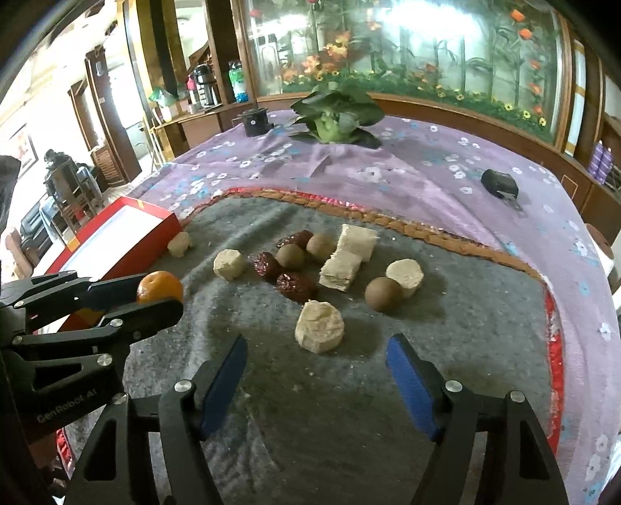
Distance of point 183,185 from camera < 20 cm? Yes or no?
No.
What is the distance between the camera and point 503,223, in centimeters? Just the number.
21.3
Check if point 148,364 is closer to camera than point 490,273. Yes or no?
Yes.
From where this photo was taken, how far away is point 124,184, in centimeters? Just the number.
265.3
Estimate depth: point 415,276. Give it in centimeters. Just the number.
16.0
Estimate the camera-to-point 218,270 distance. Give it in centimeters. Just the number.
18.1
